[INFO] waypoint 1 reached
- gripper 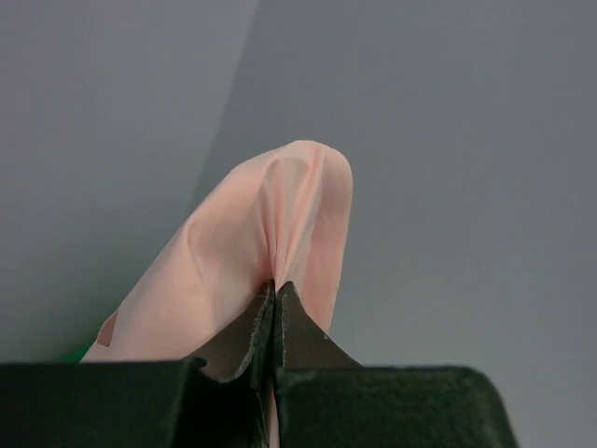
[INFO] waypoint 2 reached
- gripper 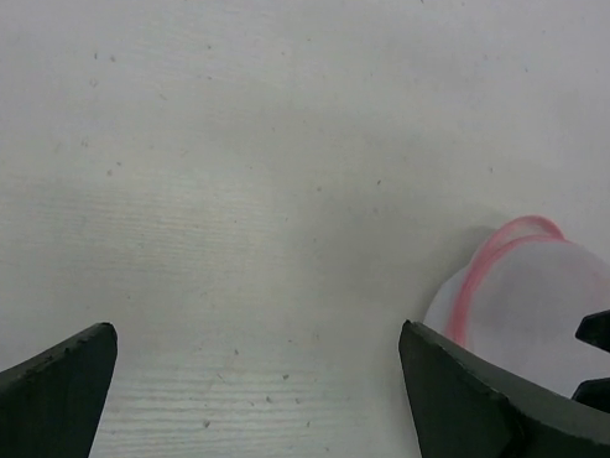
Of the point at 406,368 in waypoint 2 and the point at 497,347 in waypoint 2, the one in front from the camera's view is the point at 406,368 in waypoint 2.
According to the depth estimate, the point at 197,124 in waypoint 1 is 468mm from the camera.
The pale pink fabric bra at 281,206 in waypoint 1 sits 157mm from the camera.
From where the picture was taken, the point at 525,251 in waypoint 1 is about 435mm away.
